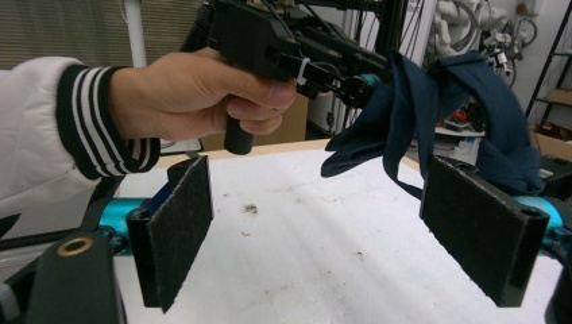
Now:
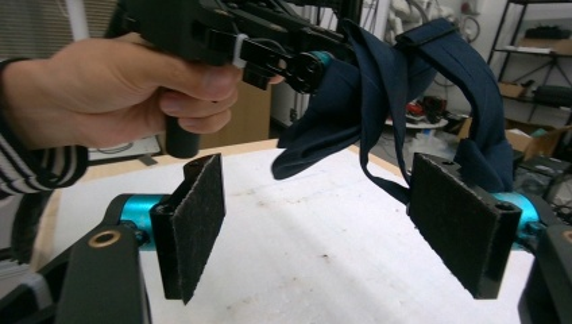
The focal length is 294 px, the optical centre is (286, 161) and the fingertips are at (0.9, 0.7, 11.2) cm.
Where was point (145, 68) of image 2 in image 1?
[222, 79]
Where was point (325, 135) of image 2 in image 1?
[369, 143]
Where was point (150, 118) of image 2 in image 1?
[215, 119]
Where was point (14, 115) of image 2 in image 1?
[115, 111]
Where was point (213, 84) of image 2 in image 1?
[277, 95]
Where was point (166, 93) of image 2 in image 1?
[232, 99]
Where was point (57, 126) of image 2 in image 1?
[145, 121]
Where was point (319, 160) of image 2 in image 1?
[360, 164]
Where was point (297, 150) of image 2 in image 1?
[346, 153]
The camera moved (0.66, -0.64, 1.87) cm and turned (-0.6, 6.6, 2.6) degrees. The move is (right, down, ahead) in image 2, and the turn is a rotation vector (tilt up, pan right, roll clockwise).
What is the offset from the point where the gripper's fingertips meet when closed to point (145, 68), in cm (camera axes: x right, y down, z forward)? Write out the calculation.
Match in image 1: (222, 79)
Lens distortion: too large to triangulate
Estimated depth ≈ 14.5 cm
Right of the camera = (x - centre x) × depth / focal length = (145 - 286) × 14.5 / 294 = -7.0 cm
Down from the camera = (y - centre y) × depth / focal length = (68 - 161) × 14.5 / 294 = -4.6 cm
From the fingertips = (right, down, depth) - fingertips = (-7.0, -4.6, 14.5) - (0.9, 0.7, 11.2) = (-7.9, -5.3, 3.3) cm
Between the fingers? no
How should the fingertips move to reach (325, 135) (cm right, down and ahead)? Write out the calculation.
Match in image 1: (369, 143)
Lens distortion: small
Without the rotation = (369, 143) rotated by (0.6, -6.6, -2.6) degrees = (333, 137)
Disparity in x = 333 - 325 = 8 px, too small to triangulate
Estimated depth ≈ 11.5 cm
Right of the camera = (x - centre x) × depth / focal length = (325 - 286) × 11.5 / 294 = 1.5 cm
Down from the camera = (y - centre y) × depth / focal length = (135 - 161) × 11.5 / 294 = -1.0 cm
From the fingertips = (right, down, depth) - fingertips = (1.5, -1.0, 11.5) - (0.9, 0.7, 11.2) = (0.6, -1.7, 0.3) cm
Between the fingers? maybe
